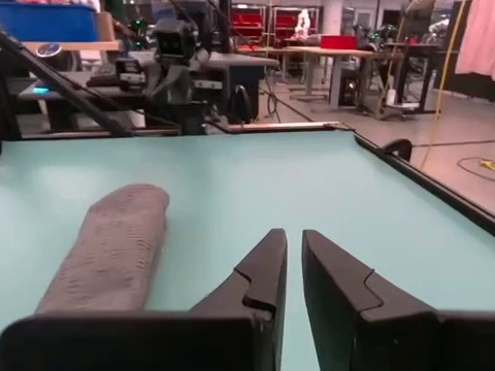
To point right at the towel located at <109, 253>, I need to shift 14.3 centimeters left and 10.1 centimeters down.
